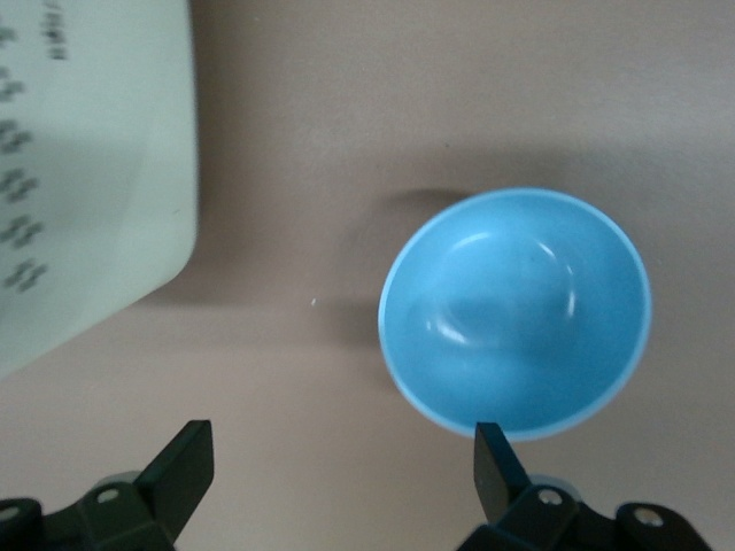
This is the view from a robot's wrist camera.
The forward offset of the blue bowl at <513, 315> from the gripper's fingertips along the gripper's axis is 0.105 m.
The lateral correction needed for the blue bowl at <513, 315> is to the right.
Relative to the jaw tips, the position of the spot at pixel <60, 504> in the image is lower.
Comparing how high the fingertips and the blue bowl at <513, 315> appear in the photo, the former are lower.
